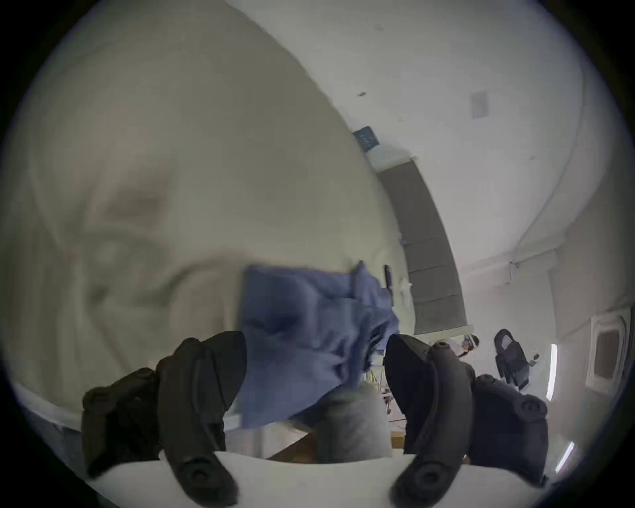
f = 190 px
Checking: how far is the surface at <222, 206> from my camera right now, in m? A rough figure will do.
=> About 0.16m from the camera.
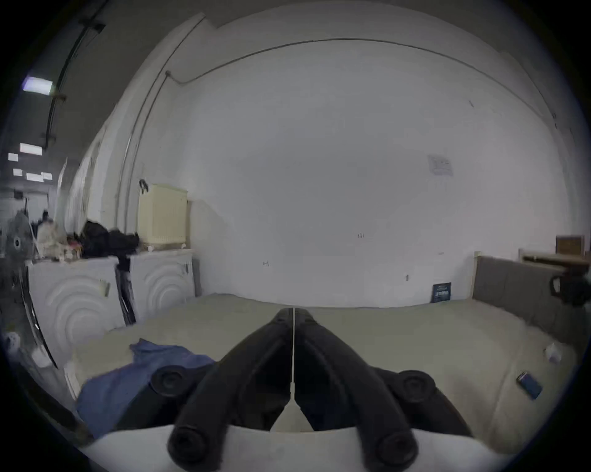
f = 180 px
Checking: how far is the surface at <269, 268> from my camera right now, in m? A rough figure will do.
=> About 1.22m from the camera.
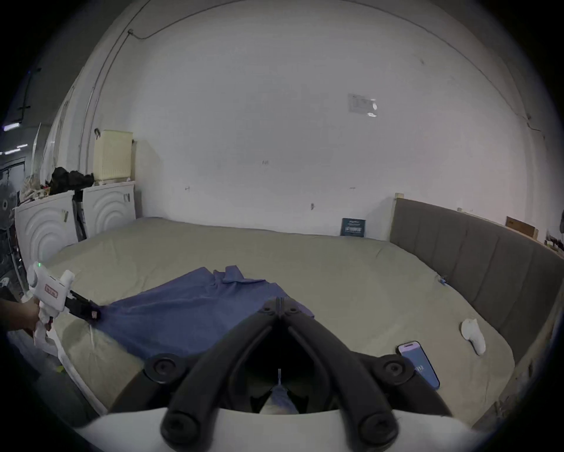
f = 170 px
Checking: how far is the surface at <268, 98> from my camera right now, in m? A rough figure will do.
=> About 0.98m from the camera.
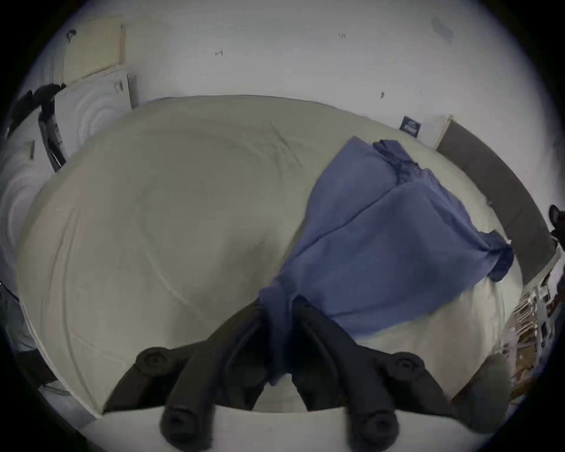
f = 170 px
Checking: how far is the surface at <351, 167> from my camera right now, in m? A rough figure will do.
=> About 0.25m from the camera.
